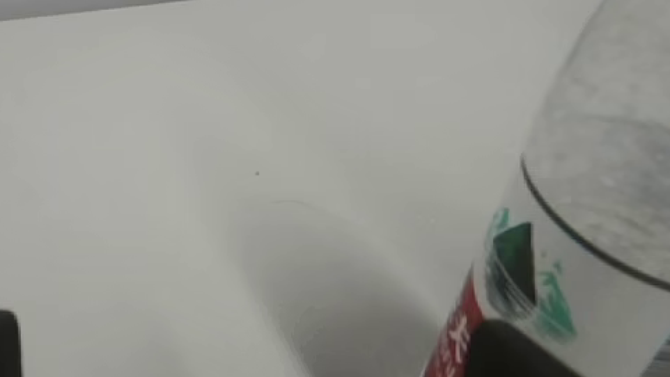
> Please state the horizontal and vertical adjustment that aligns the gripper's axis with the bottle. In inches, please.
2.7 inches right, 0.0 inches up
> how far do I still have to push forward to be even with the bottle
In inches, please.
1.1 inches
